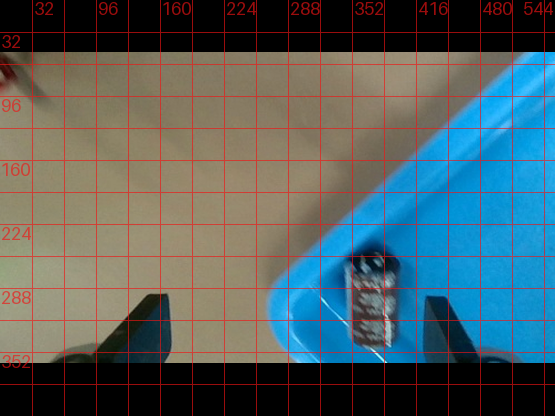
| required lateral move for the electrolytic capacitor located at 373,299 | right |
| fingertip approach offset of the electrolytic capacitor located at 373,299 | 0.061 metres |
